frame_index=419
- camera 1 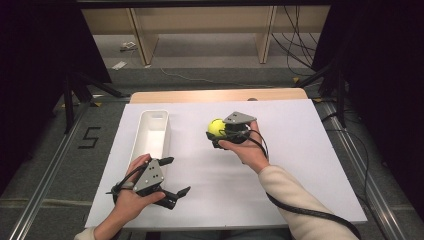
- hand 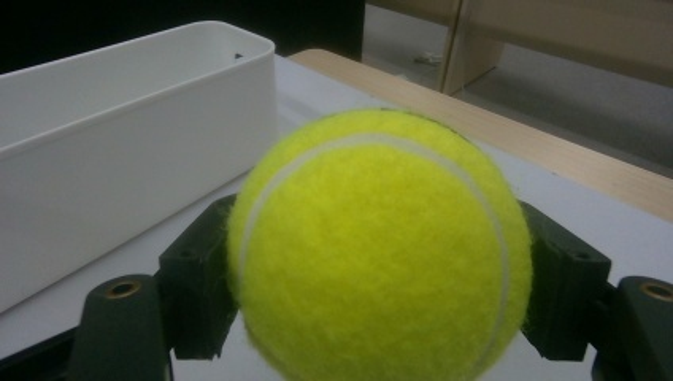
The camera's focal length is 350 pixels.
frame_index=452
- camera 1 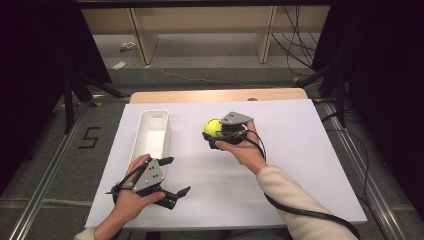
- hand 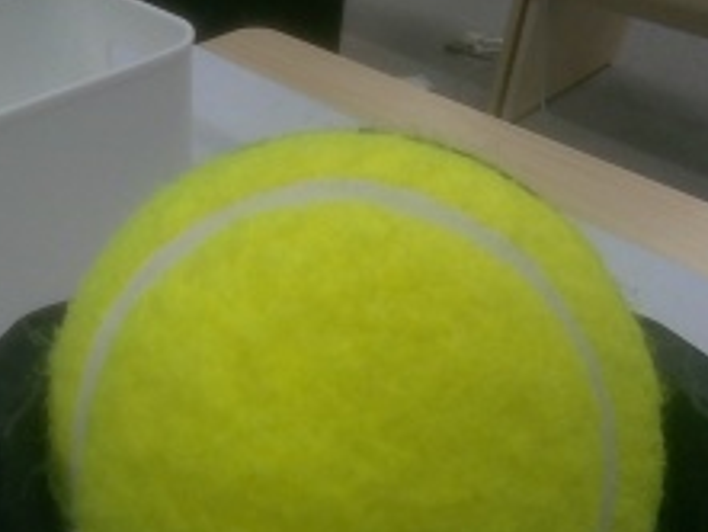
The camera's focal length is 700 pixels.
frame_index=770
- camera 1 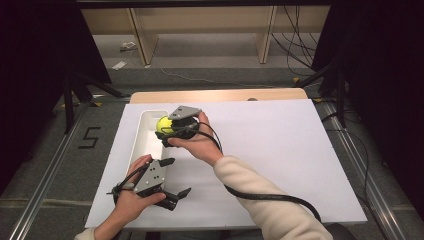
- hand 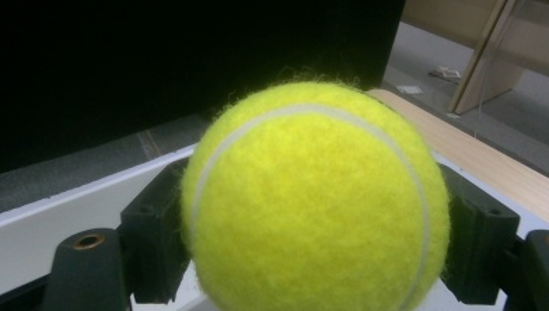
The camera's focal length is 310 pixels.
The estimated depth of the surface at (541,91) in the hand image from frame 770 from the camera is 69.0 inches.
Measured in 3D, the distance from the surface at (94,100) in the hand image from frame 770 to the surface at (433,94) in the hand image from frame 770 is 65.6 inches.
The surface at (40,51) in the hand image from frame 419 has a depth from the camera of 34.4 inches.
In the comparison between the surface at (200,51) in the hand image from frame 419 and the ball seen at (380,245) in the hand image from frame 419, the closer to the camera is the ball seen at (380,245) in the hand image from frame 419.
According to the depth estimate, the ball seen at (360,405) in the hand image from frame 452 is 2.4 inches from the camera.
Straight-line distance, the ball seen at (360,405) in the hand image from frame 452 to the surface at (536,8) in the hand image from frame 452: 67.7 inches.
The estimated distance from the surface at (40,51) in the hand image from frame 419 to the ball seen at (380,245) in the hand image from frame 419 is 46.1 inches.
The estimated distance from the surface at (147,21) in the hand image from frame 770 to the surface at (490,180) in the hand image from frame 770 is 39.6 inches.
